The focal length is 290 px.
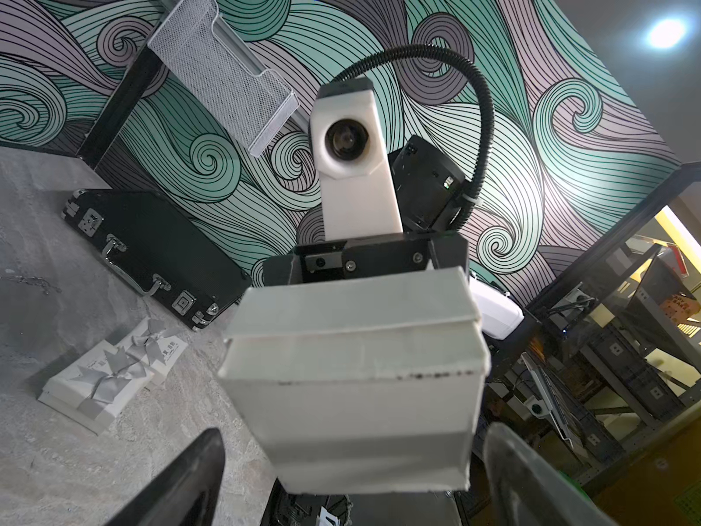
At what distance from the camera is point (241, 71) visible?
60.3 cm

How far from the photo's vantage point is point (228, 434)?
0.44 meters

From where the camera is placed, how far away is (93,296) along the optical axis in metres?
0.44

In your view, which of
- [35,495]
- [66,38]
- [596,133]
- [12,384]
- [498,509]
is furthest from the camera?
[596,133]

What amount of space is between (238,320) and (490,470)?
0.09 m

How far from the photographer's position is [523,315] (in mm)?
434

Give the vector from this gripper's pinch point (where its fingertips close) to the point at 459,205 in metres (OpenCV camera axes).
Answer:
(0.093, -0.098, 0.162)

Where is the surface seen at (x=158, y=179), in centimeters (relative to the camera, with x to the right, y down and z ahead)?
(-46.5, -18.8, 72.6)

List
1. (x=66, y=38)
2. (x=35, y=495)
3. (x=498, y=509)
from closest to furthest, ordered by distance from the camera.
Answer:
(x=498, y=509), (x=35, y=495), (x=66, y=38)

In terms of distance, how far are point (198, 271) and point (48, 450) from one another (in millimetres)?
321

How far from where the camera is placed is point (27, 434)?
287mm

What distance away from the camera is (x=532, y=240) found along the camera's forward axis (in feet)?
2.28

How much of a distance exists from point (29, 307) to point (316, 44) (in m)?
0.65

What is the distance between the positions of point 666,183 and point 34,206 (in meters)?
1.21

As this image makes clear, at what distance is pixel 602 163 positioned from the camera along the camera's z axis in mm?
651

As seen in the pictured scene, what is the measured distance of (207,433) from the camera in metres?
0.09

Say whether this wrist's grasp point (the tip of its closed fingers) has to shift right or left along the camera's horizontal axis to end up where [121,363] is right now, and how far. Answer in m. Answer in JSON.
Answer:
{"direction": "left", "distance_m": 0.280}

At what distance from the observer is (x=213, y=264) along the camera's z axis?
626 mm

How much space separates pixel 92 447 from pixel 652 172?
1.07m

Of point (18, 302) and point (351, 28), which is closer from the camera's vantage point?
point (18, 302)

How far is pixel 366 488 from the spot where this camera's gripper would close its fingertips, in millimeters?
32

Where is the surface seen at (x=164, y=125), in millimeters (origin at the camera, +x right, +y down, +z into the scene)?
(-435, -302, 704)

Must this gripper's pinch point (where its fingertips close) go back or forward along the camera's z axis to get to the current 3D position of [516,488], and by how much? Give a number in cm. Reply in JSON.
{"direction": "back", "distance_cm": 1.8}

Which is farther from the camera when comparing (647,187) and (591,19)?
(647,187)

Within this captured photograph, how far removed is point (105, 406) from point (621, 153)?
38.98 inches

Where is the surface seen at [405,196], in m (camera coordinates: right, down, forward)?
(0.045, -0.051, 0.245)

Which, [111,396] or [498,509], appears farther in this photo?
[111,396]
